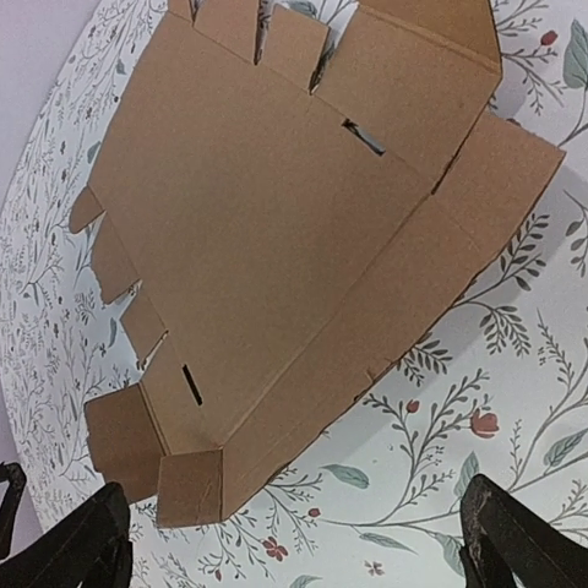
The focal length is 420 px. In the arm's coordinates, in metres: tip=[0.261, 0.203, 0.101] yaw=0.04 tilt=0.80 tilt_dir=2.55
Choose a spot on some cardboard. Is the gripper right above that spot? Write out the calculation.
Cardboard: at (292, 250)
Going straight down, the gripper lands at: (433, 414)
Offset right in the picture: about -0.072 m
Offset up in the picture: about 0.074 m
Picture right, in the arm's axes = (cos(yaw), sin(yaw)) = (cos(0.04), sin(0.04)) = (0.999, 0.040)
Picture up, in the arm's axes = (-sin(yaw), cos(yaw)) = (-0.040, 0.999)
Move = offset right * picture right + offset up * picture up = -0.072 * (0.999, 0.040) + 0.074 * (-0.040, 0.999) = (-0.075, 0.071) m
New position = tip + move = (0.261, 0.203) + (-0.075, 0.071) = (0.186, 0.274) m
Length of the move = sqrt((-0.075)^2 + 0.071^2) = 0.103 m
Lined up (within 0.02 m)? 0.103 >= 0.02, so no
